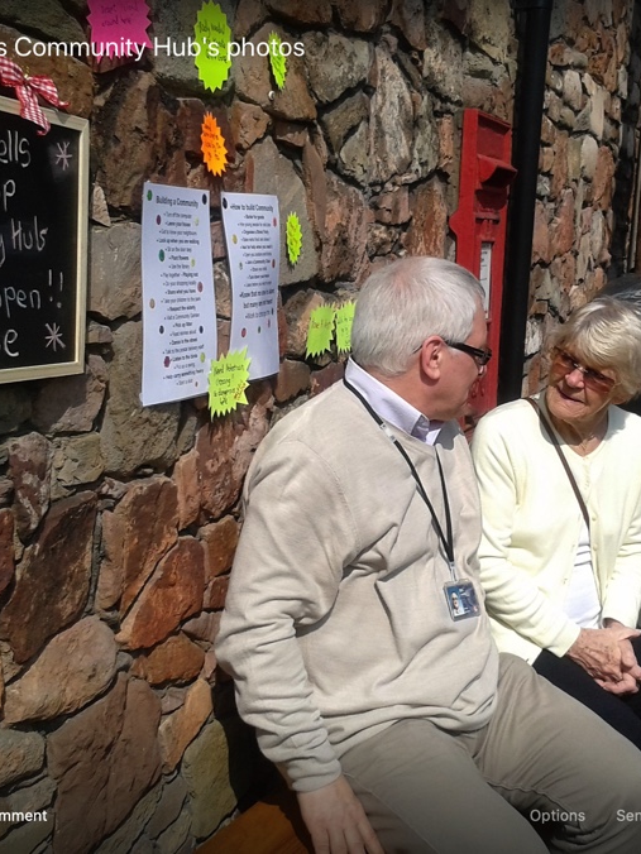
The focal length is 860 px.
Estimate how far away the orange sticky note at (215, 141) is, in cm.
191.2
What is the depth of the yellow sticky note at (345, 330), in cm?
256.2
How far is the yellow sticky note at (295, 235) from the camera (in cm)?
223.8
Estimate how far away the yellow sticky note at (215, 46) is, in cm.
188.7
